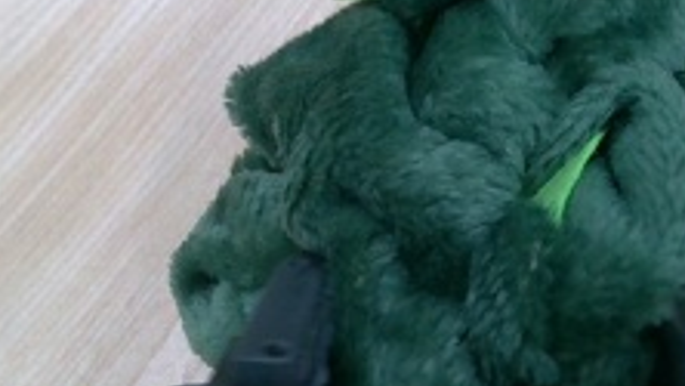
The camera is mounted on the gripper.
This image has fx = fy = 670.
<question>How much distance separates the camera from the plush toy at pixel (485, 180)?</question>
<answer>7.4 centimeters</answer>
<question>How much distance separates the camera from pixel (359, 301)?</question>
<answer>7.8 centimeters</answer>
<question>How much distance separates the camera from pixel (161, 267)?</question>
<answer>17.1 centimeters</answer>
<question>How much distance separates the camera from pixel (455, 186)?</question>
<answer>7.4 centimeters</answer>
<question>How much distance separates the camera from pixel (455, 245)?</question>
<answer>7.3 centimeters</answer>
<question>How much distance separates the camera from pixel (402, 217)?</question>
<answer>7.6 centimeters</answer>
